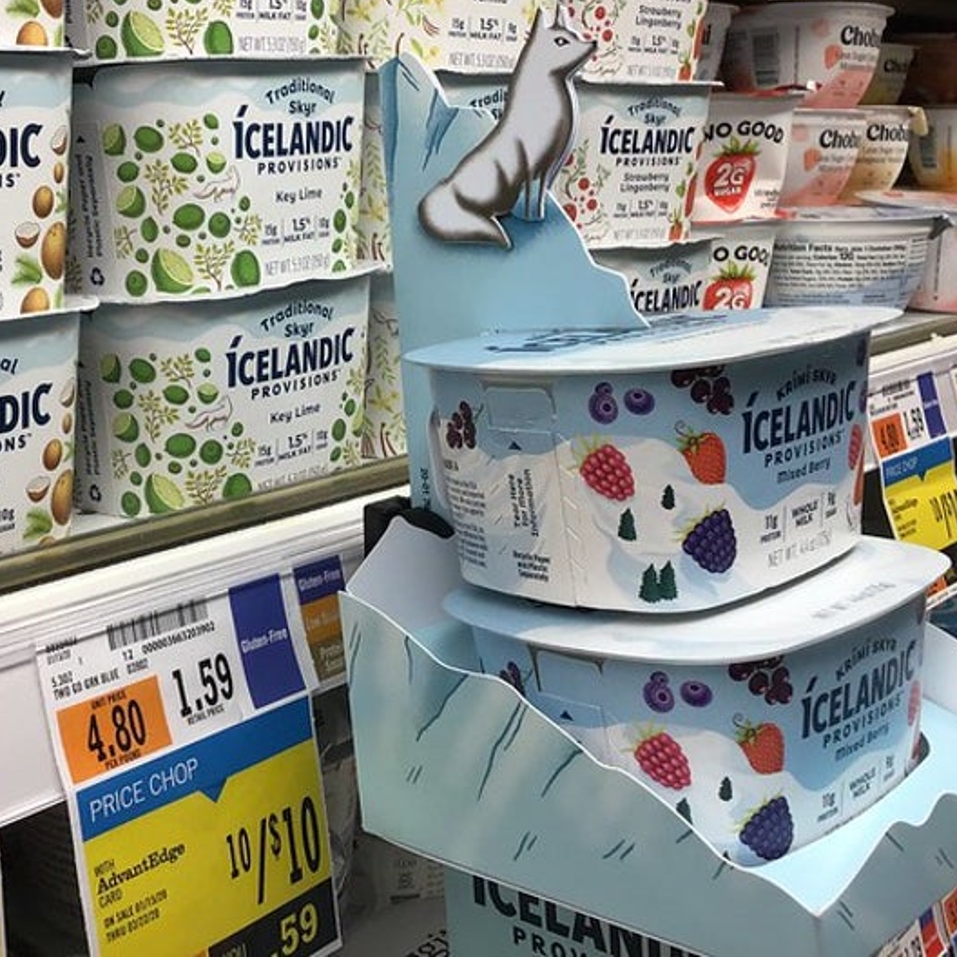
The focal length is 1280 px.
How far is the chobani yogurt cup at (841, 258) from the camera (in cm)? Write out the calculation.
Edges: (771, 255), (927, 259)
Actual span ≈ 6.6 cm
Span in pixels = √((927 − 771)² + (259 − 255)²) = 156 px
Depth = focal length × actual span / span in pixels = 1280 × 6.6 / 156 = 54.2 cm
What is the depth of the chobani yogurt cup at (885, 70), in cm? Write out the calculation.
Edges: (901, 43), (879, 105)
Actual span ≈ 3.5 cm
Span in pixels = √((901 − 879)² + (105 − 43)²) = 66 px
Depth = focal length × actual span / span in pixels = 1280 × 3.5 / 66 = 67.9 cm
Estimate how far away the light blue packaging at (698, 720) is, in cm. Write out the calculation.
Edges: (456, 620), (943, 557)
Actual span ≈ 9.1 cm
Span in pixels = √((943 − 456)² + (620 − 557)²) = 491 px
Depth = focal length × actual span / span in pixels = 1280 × 9.1 / 491 = 23.7 cm
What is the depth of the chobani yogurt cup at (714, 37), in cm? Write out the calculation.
Edges: (724, 3), (702, 81)
Actual span ≈ 3.4 cm
Span in pixels = √((724 − 702)² + (81 − 3)²) = 81 px
Depth = focal length × actual span / span in pixels = 1280 × 3.4 / 81 = 53.7 cm
